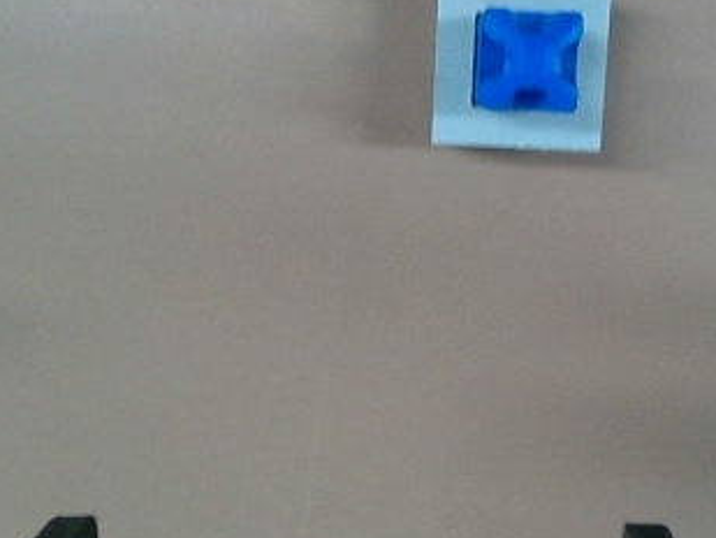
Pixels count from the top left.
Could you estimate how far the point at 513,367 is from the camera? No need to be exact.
Its depth is about 23 inches.

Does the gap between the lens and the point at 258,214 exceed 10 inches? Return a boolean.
true

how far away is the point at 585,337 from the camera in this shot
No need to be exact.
Roughly 22 inches.

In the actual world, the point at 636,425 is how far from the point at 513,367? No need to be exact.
About 4 inches, straight-line.

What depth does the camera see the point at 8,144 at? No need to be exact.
Around 23 inches.

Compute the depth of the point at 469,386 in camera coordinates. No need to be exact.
Looks like 23 inches.

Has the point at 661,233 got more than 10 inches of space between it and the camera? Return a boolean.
true

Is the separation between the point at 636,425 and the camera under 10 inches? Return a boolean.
false

